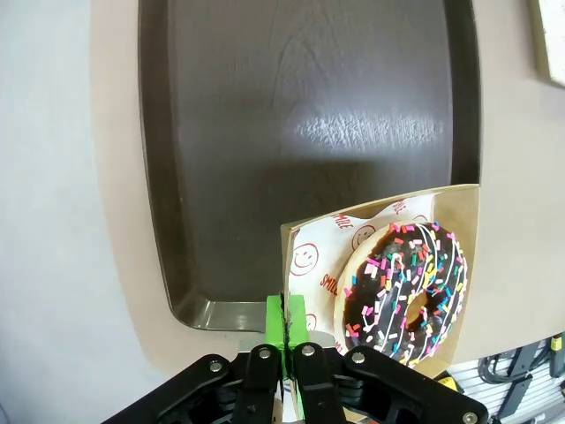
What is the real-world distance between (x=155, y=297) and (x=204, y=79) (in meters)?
0.22

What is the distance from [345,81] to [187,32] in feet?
0.47

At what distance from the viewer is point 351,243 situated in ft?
0.52

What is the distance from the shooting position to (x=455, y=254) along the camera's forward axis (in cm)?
16.8

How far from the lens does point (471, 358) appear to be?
1.103ft

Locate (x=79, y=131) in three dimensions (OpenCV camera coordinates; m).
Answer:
(-0.212, -0.089, 0.279)

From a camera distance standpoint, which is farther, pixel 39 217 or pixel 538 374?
pixel 538 374

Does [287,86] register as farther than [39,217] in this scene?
No

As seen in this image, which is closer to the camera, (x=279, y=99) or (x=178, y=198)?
(x=279, y=99)

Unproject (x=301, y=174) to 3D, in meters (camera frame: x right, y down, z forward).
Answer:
(0.016, -0.036, 0.272)

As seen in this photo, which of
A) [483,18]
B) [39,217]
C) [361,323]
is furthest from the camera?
[39,217]

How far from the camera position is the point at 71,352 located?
391 mm

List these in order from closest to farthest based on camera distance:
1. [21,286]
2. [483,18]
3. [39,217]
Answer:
[483,18] < [39,217] < [21,286]

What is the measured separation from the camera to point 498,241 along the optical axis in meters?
0.29

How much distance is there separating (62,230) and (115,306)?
0.392 ft

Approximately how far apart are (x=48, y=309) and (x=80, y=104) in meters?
0.30

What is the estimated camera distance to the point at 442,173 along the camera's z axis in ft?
0.88

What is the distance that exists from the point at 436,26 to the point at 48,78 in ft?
1.29

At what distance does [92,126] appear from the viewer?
275mm

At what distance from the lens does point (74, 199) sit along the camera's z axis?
1.021 ft

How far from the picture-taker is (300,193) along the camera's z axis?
27.7cm

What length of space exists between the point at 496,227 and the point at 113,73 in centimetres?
41.1

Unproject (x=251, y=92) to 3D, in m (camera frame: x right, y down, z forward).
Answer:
(-0.026, -0.103, 0.252)
